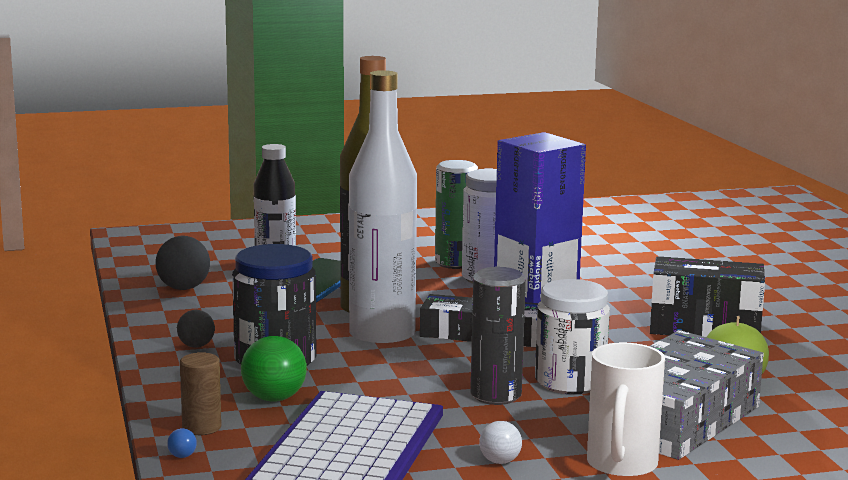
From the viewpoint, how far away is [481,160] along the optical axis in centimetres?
533.1

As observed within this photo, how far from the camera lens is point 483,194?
6.174ft

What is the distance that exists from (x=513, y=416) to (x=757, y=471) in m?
0.25

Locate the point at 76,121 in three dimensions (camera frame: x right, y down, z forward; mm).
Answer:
(-1319, -450, 5812)

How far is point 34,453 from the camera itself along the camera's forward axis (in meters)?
3.05

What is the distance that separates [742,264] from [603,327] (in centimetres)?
27.7

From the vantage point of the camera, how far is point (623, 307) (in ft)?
6.07

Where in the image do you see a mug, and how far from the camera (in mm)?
(625,408), 1395 mm

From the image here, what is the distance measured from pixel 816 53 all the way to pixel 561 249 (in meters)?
3.56

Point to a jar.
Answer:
(274, 297)

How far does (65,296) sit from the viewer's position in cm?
393.6

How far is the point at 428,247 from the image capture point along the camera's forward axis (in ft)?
6.78

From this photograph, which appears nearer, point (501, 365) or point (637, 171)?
point (501, 365)

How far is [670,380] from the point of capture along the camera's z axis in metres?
1.48

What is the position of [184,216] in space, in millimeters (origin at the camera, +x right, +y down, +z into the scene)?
(-725, -71, 4634)

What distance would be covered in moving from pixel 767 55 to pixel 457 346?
3.89 meters

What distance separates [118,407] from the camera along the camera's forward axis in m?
3.27

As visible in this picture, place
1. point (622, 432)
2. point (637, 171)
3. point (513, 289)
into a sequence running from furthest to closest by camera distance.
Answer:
1. point (637, 171)
2. point (513, 289)
3. point (622, 432)

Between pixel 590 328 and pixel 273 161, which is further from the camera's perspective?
pixel 273 161
